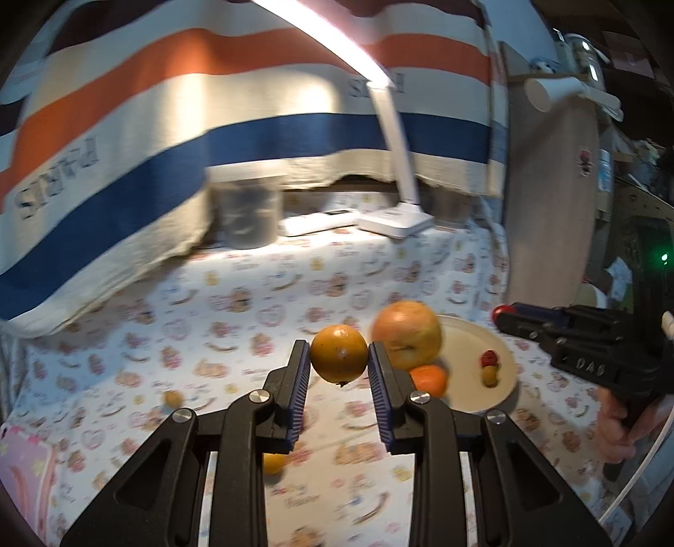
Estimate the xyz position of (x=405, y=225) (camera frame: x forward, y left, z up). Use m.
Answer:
(0.349, -0.099, 0.078)

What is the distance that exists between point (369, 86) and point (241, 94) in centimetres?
17.4

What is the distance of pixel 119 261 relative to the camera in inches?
7.80

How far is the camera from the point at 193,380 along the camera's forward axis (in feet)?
0.918

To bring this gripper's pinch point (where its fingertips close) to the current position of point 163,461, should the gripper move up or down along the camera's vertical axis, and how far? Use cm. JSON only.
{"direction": "down", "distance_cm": 1.8}

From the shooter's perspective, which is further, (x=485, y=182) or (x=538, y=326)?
(x=485, y=182)

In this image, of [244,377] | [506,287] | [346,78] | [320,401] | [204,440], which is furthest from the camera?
[506,287]

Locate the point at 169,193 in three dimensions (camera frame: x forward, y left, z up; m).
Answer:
(0.211, 0.168, 0.089)

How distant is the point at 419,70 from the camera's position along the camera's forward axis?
268mm

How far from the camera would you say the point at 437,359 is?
318 millimetres

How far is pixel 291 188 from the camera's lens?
35.0 cm

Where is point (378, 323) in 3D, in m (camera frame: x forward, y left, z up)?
(0.278, -0.047, -0.046)

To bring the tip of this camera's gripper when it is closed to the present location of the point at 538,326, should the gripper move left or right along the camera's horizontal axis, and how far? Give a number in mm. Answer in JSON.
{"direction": "right", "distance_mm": 148}

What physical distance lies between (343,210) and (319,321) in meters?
0.197

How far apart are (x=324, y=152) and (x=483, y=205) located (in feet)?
1.083

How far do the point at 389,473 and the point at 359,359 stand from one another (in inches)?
6.17

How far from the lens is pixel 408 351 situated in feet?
0.868

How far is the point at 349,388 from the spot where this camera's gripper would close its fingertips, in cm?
18.1

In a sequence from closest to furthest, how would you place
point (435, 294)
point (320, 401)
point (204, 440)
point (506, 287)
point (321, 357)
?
1. point (204, 440)
2. point (321, 357)
3. point (320, 401)
4. point (435, 294)
5. point (506, 287)

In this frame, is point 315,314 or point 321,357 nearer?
point 321,357

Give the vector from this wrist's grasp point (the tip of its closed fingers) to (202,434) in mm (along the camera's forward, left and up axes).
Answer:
(-67, 42, -14)

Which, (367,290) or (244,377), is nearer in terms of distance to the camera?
(244,377)

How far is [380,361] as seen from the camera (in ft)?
0.335

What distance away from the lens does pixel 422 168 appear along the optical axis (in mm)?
360

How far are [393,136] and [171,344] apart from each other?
42.1 centimetres

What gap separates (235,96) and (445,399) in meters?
0.470

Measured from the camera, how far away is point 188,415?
0.065m
